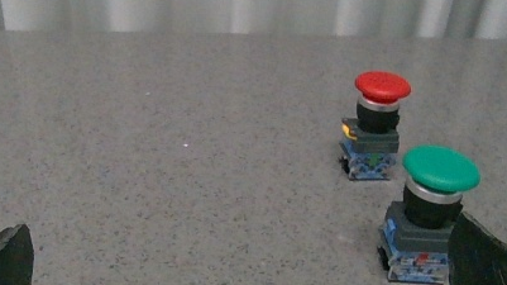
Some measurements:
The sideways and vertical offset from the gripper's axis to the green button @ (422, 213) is 11.7 centimeters right and 10.5 centimeters down.
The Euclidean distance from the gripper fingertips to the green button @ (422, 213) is 20.5 centimeters.
